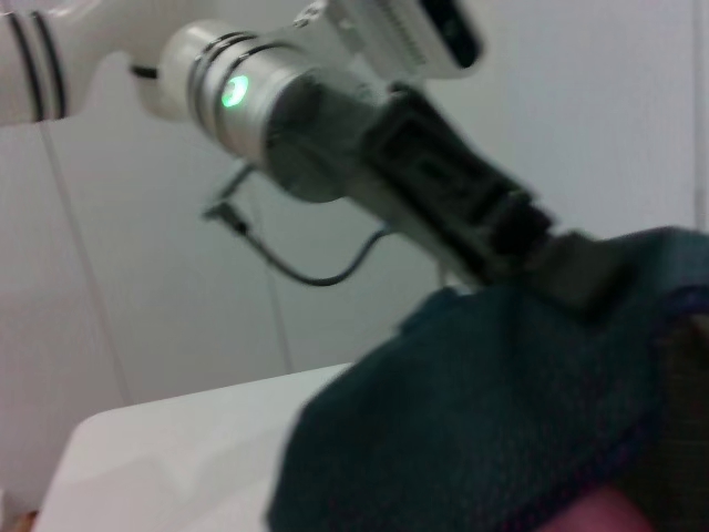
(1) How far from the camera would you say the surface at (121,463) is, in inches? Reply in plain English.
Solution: In camera coordinates, the surface at (121,463) has a depth of 22.6 in.
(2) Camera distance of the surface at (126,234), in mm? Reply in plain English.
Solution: From the lens, the surface at (126,234) is about 1248 mm away.
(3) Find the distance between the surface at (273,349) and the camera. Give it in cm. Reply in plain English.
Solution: The surface at (273,349) has a depth from the camera of 136.4 cm.
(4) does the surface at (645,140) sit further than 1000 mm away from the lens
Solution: no
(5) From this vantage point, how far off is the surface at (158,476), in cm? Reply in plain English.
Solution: The depth of the surface at (158,476) is 55.2 cm.
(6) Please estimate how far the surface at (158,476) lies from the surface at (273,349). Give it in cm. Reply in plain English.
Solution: Taking depth into account, the surface at (158,476) and the surface at (273,349) are 81.2 cm apart.
